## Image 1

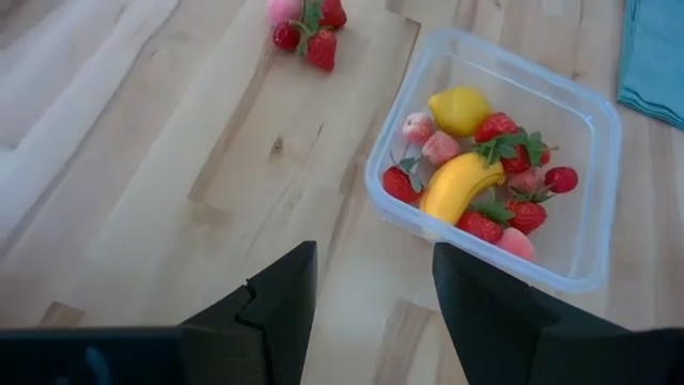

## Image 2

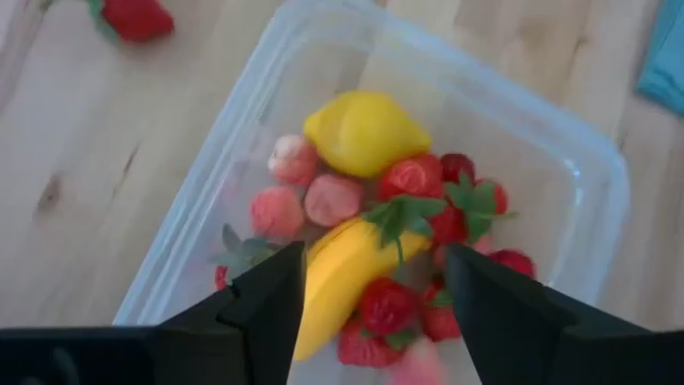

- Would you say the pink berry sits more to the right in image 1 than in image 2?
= yes
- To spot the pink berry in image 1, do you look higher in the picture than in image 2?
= yes
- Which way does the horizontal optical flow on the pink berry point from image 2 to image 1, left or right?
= right
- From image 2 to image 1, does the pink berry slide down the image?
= no
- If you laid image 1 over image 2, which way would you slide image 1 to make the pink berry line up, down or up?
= down
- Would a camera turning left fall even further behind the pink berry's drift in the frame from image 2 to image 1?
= yes
